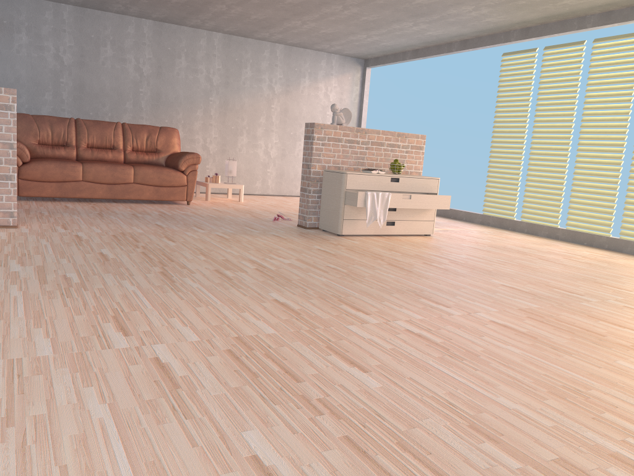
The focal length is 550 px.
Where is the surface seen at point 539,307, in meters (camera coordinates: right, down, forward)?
(1.26, 0.39, 3.10)

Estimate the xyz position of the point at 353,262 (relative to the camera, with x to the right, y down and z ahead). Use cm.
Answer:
(26, 18, 398)

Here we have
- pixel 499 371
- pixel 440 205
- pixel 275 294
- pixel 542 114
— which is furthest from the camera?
pixel 542 114

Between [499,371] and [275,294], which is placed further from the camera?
[275,294]

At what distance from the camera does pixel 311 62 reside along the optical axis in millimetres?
9234

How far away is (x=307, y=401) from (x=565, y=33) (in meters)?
6.11

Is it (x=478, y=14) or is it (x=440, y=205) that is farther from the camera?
(x=478, y=14)

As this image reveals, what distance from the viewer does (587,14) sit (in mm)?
5936

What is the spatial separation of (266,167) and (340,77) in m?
2.06

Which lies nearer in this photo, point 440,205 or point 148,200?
point 440,205

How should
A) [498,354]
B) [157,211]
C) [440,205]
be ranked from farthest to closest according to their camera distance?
[157,211]
[440,205]
[498,354]

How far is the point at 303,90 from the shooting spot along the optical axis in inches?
364

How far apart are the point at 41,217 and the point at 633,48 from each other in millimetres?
5982

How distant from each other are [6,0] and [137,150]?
252 centimetres

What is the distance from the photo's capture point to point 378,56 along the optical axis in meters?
9.27

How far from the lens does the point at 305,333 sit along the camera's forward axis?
233cm

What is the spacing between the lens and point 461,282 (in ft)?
11.8

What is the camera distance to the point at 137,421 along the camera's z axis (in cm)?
148

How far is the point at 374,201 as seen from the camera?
505 cm

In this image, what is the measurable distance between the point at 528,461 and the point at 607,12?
5.81 metres

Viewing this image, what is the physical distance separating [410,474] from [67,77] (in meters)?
7.69

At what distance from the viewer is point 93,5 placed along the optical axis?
7290mm

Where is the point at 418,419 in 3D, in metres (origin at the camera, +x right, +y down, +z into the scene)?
(0.30, 0.54, 1.62)
